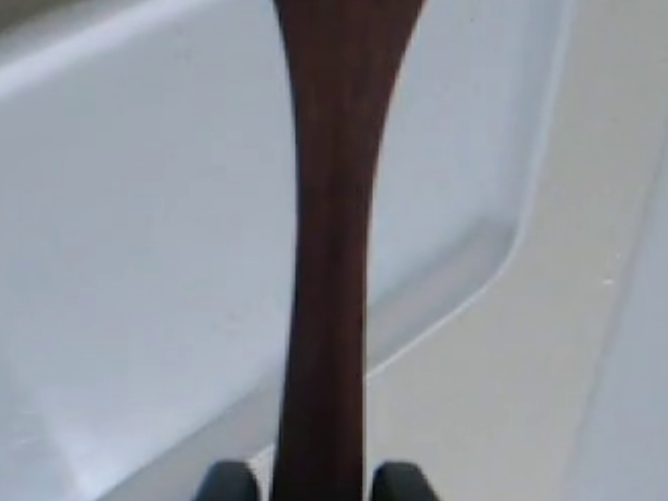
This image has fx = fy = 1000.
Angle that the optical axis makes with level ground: 31°
